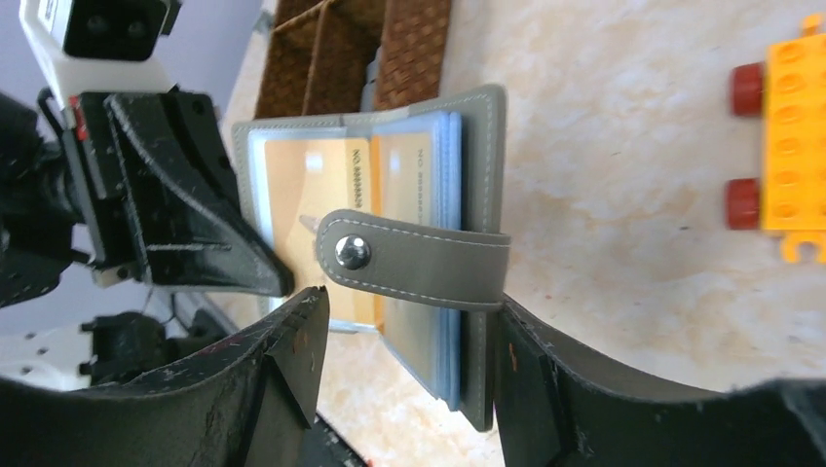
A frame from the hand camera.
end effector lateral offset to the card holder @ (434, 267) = right: 0.01 m
